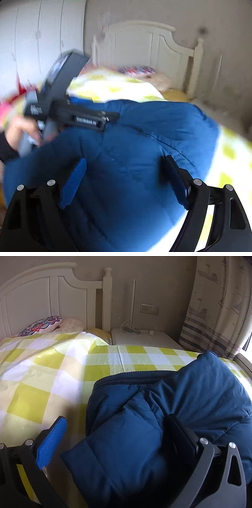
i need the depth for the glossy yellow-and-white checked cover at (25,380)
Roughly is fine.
5 inches

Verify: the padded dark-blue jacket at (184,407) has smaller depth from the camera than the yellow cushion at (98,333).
Yes

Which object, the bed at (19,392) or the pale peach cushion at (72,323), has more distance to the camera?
The pale peach cushion

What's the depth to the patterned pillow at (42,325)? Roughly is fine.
21 inches

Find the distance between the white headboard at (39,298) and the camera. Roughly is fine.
23 inches

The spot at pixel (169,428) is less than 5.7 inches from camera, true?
Yes

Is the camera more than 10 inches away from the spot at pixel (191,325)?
Yes

